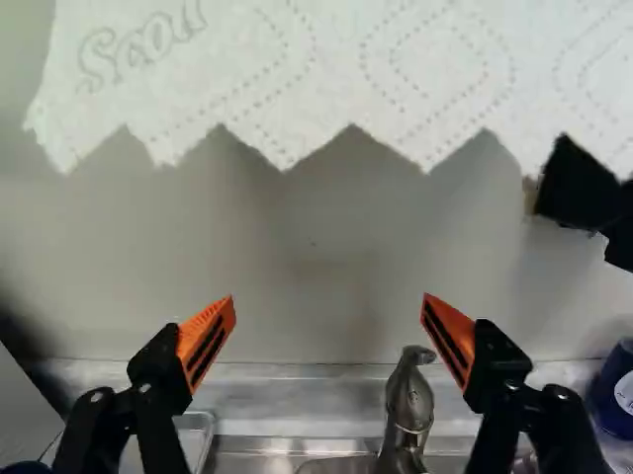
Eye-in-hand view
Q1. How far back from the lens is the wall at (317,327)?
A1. ~33.6 centimetres

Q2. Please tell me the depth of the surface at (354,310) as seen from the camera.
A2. ~32.2 centimetres

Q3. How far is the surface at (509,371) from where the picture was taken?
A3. ~10.8 centimetres

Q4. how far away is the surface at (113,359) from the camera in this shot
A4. ~36.8 centimetres

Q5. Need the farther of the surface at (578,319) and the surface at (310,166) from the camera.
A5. the surface at (578,319)

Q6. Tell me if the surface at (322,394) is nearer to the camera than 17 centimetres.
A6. no

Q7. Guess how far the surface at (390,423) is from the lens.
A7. ~24.0 centimetres

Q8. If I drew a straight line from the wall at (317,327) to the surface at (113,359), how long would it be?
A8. ~33.5 centimetres

